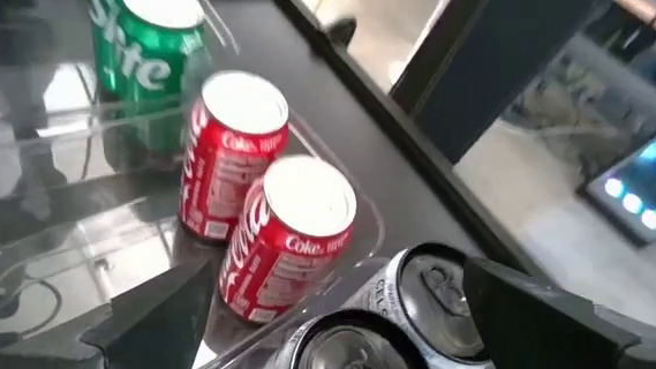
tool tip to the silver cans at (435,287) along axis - 4.3 cm
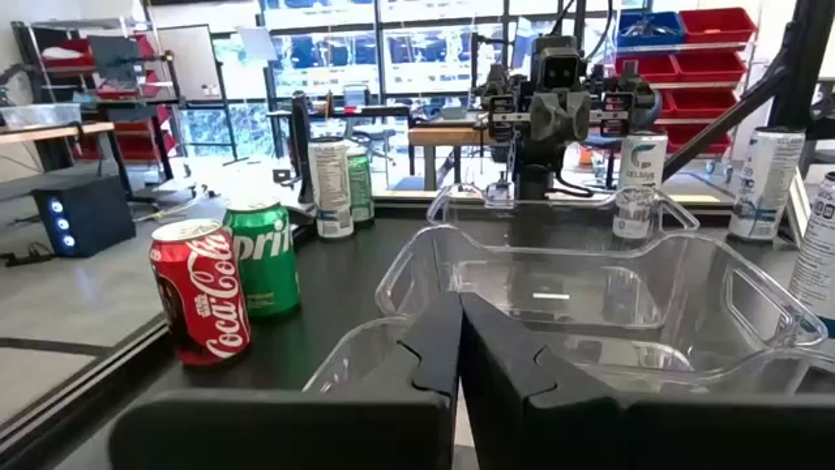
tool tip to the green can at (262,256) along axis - 29.0 cm
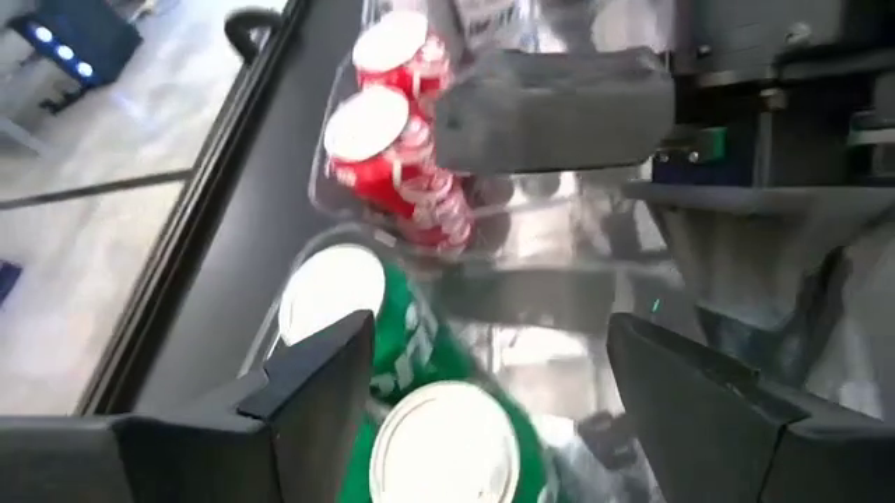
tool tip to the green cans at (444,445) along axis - 2.9 cm
